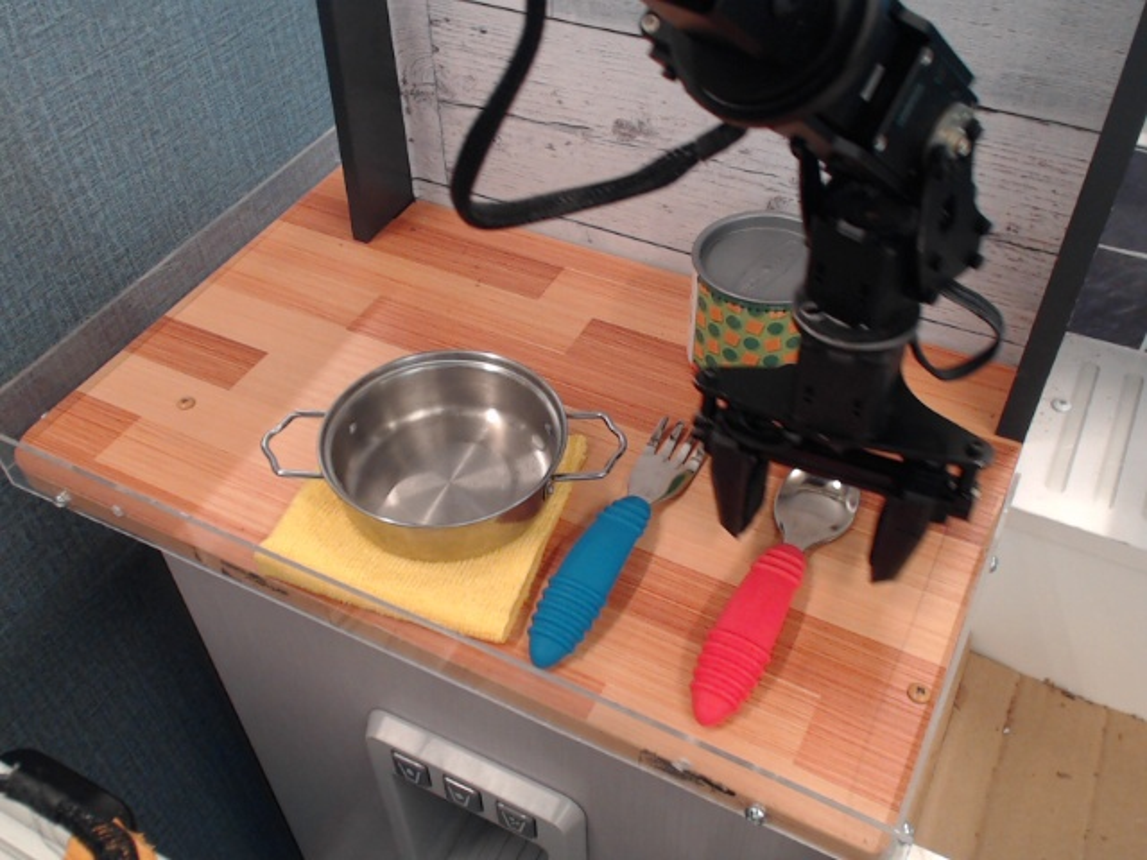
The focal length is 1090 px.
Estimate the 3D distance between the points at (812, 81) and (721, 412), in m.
0.19
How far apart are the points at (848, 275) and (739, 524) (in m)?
0.12
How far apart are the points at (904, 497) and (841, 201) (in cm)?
10.6
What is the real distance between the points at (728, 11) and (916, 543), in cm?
23.2
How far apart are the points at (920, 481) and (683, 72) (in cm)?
17.5
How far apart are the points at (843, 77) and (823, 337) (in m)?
0.12
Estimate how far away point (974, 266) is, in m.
0.34
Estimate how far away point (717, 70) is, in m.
0.24
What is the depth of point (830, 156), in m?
0.28
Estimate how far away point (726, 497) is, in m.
0.41
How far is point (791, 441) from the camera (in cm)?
39.2
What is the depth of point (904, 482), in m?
0.38
